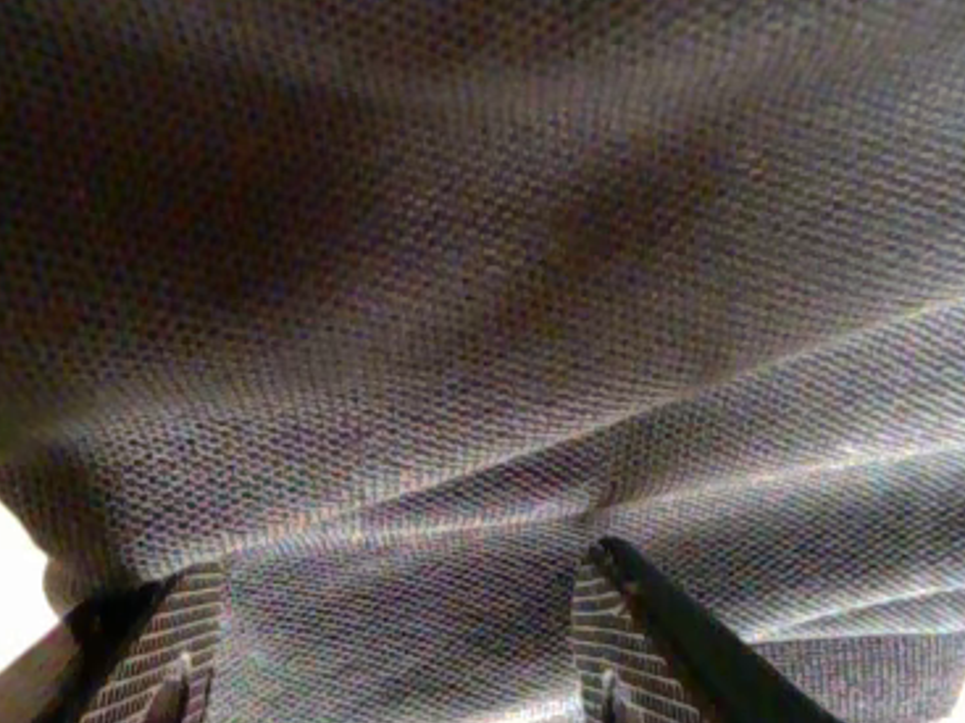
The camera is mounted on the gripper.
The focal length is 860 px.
- Is the black fabric near (x=461, y=182) less than 2.3 centimetres from where the fingers end?
- No
